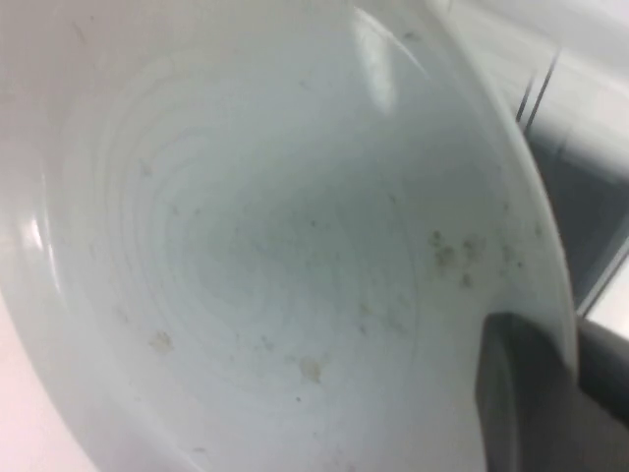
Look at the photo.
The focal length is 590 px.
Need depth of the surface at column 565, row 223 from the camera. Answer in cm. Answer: 41.4 centimeters
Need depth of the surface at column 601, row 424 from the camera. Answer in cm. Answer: 7.5 centimeters
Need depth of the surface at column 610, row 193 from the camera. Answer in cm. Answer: 41.9 centimeters
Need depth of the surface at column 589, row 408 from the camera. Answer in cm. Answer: 7.9 centimeters
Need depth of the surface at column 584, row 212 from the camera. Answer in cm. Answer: 41.5 centimeters
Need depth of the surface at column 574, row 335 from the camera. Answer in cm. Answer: 10.1 centimeters
